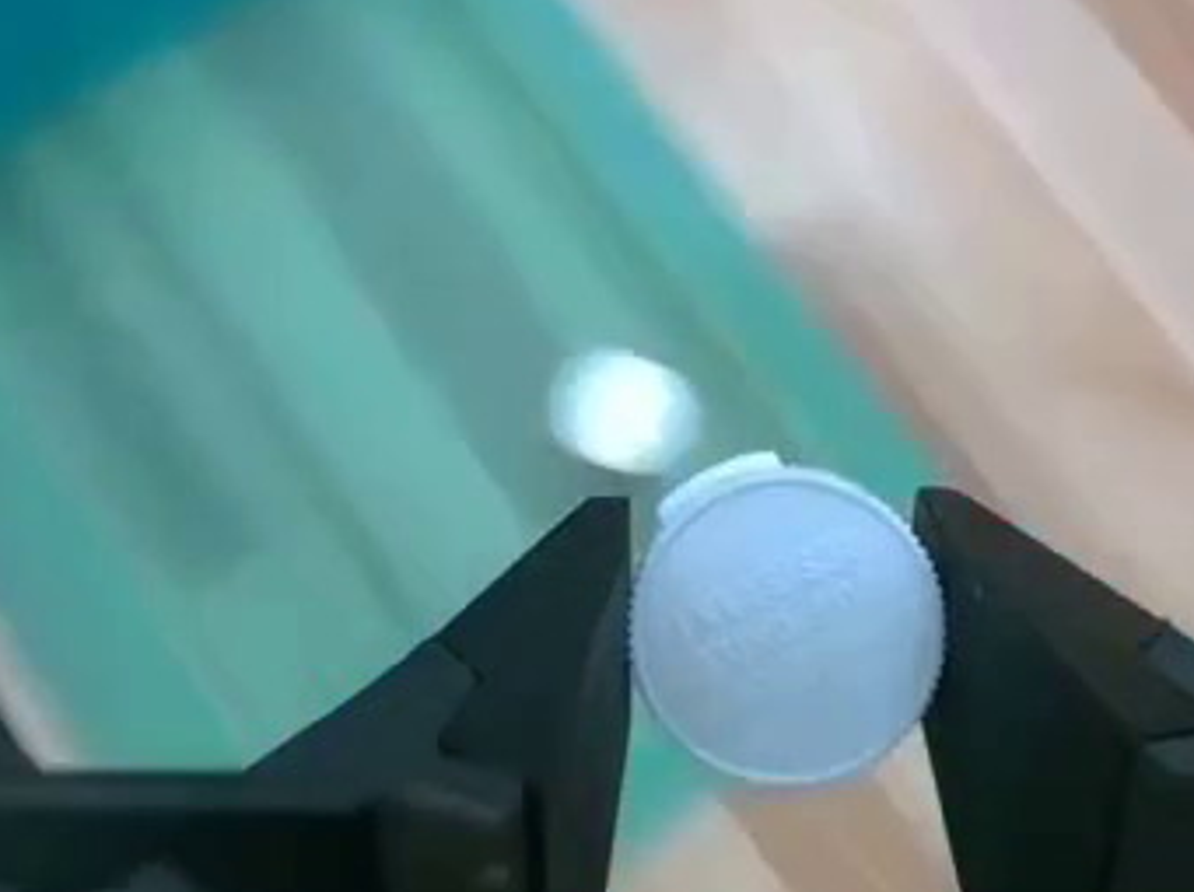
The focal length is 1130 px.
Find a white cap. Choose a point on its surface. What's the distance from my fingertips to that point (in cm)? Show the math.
Where the fingertips would meet: pixel (751, 539), depth ≈ 10.9 cm
White cap: pixel (786, 582), depth ≈ 9.3 cm
Ahead = object depth - fingertip depth = 9.3 - 10.9 = -1.6 cm
Right of the fingertips ≈ 0.1 cm
Down from the fingertips ≈ 0.1 cm
Straight-line distance = √(ahead² + right² + down²) = √((-1.6)² + 0.1² + 0.1²) = 1.6 cm
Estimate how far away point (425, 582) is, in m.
0.304
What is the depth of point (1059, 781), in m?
0.070
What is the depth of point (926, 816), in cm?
29.6
